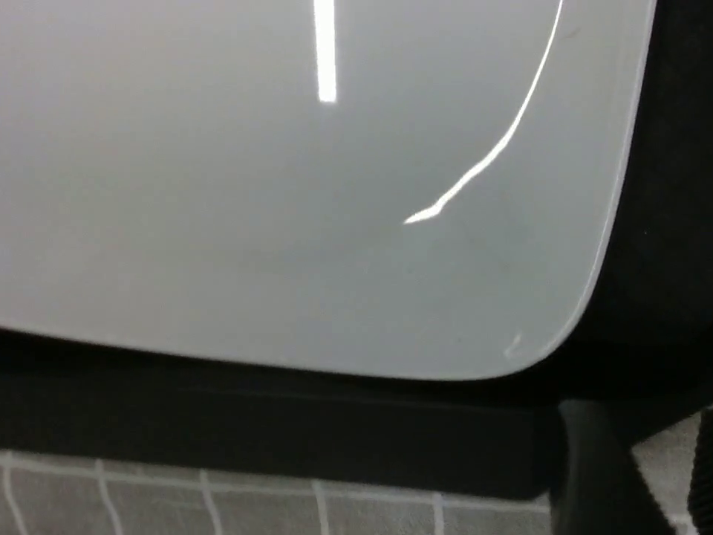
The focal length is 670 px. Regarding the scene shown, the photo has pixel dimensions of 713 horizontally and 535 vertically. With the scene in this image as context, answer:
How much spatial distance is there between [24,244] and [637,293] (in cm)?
19.0

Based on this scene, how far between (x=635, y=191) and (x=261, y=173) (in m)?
0.110

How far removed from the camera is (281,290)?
20.8cm

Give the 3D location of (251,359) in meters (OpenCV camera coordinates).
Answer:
(-0.031, 0.027, 0.200)

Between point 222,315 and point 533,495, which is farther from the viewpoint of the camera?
point 222,315

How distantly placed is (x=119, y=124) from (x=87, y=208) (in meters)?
0.029

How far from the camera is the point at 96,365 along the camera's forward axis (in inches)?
8.24

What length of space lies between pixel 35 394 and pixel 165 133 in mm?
87

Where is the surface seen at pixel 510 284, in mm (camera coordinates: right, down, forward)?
(43, 5, 183)

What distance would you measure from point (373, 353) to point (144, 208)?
8.8 cm

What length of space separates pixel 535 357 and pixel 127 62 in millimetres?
151

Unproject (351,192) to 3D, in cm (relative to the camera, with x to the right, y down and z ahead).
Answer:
(-0.1, -2.3, 20.3)

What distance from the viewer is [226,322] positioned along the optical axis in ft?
0.682

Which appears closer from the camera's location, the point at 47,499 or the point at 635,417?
the point at 635,417

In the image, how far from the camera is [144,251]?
21.9cm

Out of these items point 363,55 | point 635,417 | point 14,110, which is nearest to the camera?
point 635,417

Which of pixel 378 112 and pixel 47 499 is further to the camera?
pixel 47 499

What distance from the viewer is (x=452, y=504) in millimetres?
211

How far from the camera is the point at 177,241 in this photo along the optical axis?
0.218 meters

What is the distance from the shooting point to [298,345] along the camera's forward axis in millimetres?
199

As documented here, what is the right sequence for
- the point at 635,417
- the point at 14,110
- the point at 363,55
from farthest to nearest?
1. the point at 14,110
2. the point at 363,55
3. the point at 635,417

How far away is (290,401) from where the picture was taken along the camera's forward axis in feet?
0.623

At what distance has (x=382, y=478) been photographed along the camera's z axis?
18.9 centimetres
